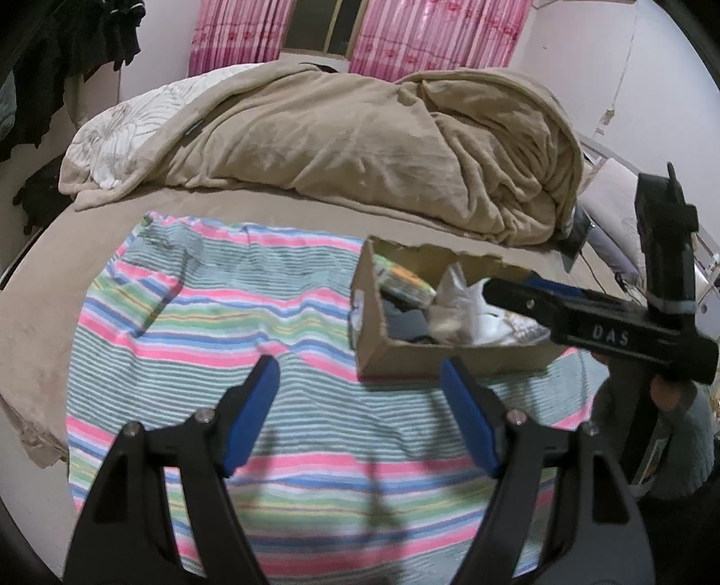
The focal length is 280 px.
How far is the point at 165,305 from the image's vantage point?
0.764ft

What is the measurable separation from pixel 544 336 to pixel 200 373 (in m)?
0.342

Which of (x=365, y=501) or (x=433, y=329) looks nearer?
(x=365, y=501)

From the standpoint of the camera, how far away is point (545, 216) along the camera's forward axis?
581 millimetres

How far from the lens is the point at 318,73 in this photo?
0.557 metres

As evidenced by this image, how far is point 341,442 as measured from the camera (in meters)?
0.175

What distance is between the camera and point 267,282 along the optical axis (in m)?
0.299

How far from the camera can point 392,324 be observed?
24.8 cm

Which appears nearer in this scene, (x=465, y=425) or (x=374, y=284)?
(x=465, y=425)

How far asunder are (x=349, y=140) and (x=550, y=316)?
1.392ft

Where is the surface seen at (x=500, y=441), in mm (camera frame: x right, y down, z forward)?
(43, 45, 66)

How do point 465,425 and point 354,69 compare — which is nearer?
point 465,425

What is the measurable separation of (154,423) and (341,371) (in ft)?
0.564

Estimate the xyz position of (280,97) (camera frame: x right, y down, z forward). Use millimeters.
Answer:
(-162, -404, 458)

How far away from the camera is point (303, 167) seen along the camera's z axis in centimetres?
43.1

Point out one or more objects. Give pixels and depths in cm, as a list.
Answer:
- towel [202, 306]: 24.9 cm
- crumpled beige blanket [369, 134]: 43.4 cm
- box [391, 355]: 20.2 cm

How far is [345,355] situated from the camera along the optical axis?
0.248 m

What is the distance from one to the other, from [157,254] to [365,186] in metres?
0.356
